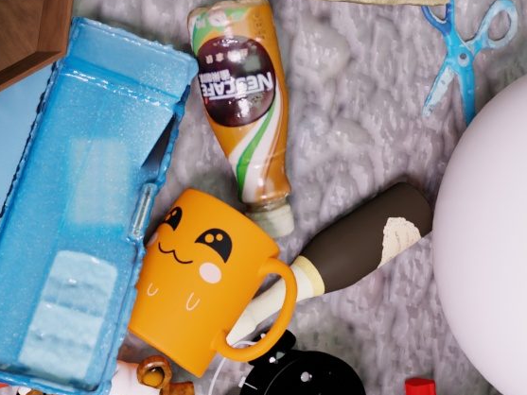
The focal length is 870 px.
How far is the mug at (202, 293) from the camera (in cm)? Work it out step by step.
Opposite edges: (146, 242), (281, 336)
Real span ≈ 10.6 cm
Span in the image = √((281 - 146)² + (336 - 242)²) = 165 px
Distance from the camera = focal length · real span / span in the image = 870 · 10.6 / 165 = 55.9 cm
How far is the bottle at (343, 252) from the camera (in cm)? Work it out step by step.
Opposite edges: (227, 336), (429, 203)
Real span ≈ 17.5 cm
Span in the image = √((429 - 227)² + (336 - 203)²) = 242 px
Distance from the camera = focal length · real span / span in the image = 870 · 17.5 / 242 = 62.9 cm
